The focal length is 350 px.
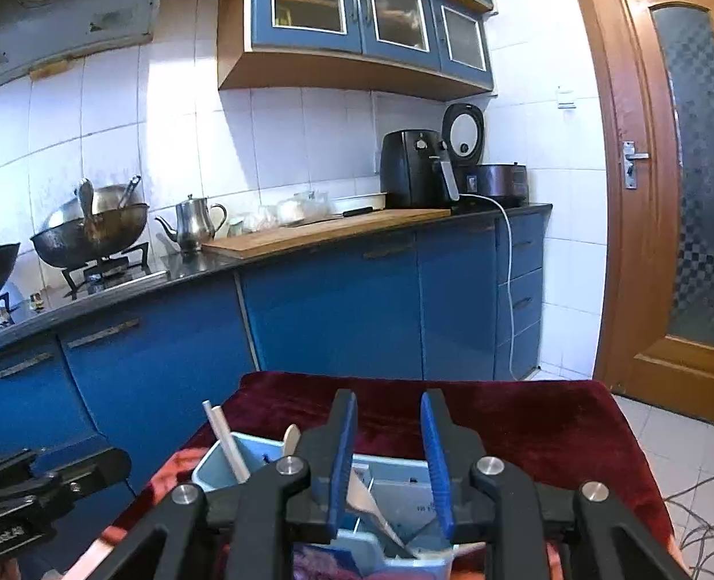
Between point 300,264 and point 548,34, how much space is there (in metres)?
1.374

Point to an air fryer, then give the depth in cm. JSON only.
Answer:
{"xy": [412, 170], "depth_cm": 111.1}

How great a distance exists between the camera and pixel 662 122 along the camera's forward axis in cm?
76.7

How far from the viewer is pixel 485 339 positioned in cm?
117.6

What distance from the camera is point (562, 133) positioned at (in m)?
1.141

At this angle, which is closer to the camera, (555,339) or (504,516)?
(504,516)

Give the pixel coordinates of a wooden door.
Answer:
(696,176)

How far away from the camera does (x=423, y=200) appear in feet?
3.741

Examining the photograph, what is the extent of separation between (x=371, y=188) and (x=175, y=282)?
1005mm

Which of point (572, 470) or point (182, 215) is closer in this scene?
point (572, 470)

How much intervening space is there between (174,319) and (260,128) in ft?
2.608

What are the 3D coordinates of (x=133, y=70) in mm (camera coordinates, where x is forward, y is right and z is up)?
(798, -732, 709)

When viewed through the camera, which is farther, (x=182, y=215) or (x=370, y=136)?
(x=370, y=136)

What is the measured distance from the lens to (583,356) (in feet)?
4.245

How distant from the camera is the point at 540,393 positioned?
427mm

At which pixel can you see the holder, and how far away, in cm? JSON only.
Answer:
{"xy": [403, 503], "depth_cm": 22.6}

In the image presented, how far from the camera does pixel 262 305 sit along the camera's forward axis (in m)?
0.688

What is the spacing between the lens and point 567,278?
1292 millimetres

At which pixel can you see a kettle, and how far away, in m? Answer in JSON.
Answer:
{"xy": [193, 221], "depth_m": 0.941}

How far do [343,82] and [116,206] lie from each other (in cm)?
93.3

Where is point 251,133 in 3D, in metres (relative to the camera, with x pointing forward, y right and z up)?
(1.084, -0.367, 0.535)
